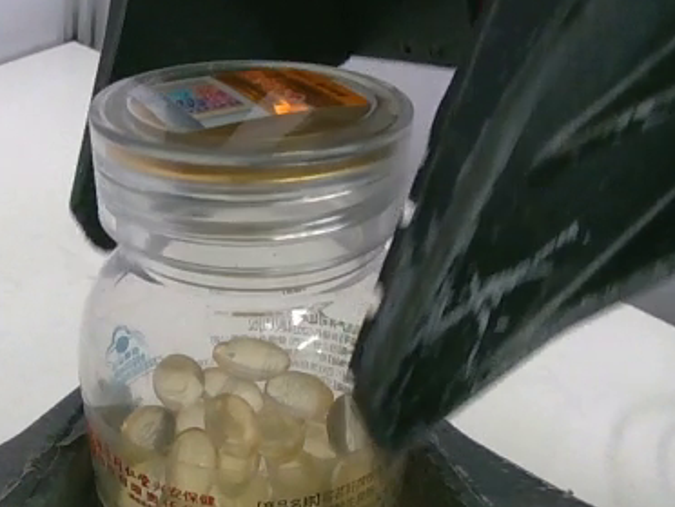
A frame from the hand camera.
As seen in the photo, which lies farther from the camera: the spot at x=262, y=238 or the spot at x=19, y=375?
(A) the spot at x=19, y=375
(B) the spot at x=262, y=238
(A) the spot at x=19, y=375

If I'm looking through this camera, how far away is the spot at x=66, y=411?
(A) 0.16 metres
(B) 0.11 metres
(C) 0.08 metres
(B) 0.11 metres

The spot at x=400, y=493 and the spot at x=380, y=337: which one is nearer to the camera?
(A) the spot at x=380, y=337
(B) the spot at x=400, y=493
(A) the spot at x=380, y=337

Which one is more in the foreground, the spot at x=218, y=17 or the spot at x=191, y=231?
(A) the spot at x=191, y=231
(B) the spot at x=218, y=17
(A) the spot at x=191, y=231

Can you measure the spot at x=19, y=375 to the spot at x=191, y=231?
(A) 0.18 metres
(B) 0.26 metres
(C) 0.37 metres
(C) 0.37 metres

